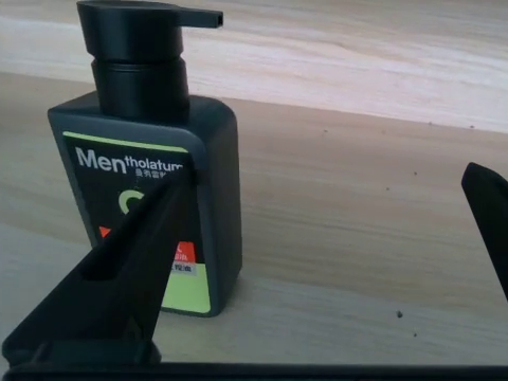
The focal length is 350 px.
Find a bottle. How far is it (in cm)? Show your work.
Pixel: (139, 128)
Edge pixels: (62, 162), (237, 154)
Apparent size = sqrt((237 - 62)^2 + (162 - 154)^2) = 175 px
True size: about 7.4 cm
Distance from the camera = focal length * true size / apparent size = 350 * 7.4 / 175 = 14.8 cm
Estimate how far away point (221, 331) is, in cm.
18.0
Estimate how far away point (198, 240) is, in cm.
15.7
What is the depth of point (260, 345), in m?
0.175
